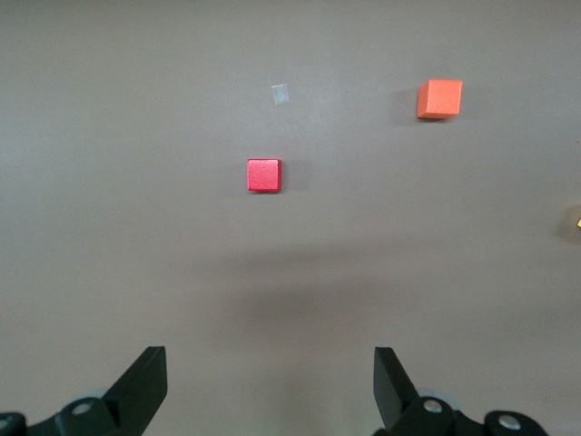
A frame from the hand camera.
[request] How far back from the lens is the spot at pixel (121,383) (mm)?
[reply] 116 millimeters
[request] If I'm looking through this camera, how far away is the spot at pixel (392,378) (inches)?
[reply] 4.8 inches
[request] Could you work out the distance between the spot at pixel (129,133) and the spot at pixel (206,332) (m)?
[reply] 0.373 meters
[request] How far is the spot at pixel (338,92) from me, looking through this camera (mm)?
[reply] 565 millimeters
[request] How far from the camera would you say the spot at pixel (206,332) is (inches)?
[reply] 25.1 inches
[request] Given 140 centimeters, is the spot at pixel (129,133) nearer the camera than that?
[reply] Yep
